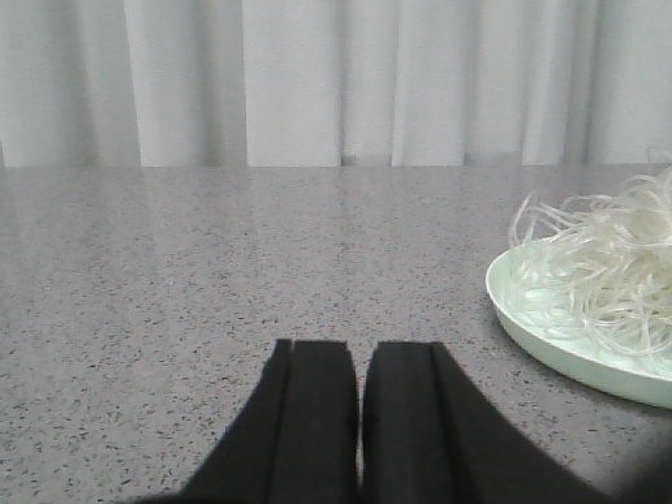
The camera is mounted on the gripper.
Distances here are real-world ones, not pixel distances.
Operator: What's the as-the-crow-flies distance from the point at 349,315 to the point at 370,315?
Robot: ~1.2 centimeters.
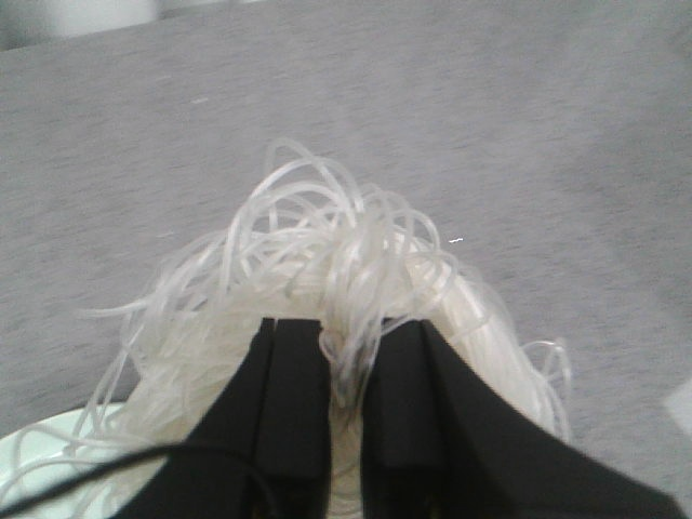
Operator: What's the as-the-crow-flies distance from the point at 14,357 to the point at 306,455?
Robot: ~27.7 centimeters.
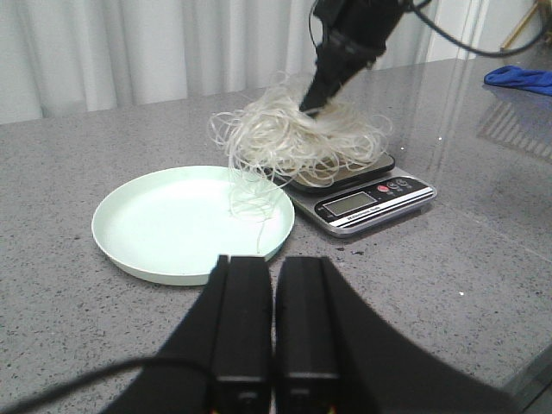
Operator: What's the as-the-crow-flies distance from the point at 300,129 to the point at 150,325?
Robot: ~22.4 centimeters.
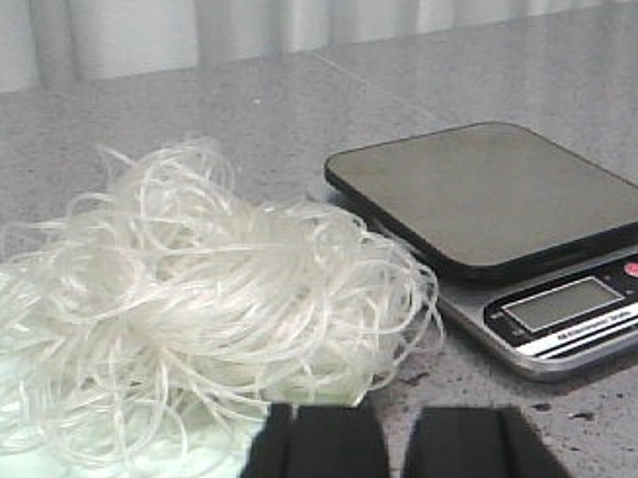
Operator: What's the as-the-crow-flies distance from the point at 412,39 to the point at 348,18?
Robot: ~6.0 centimeters.
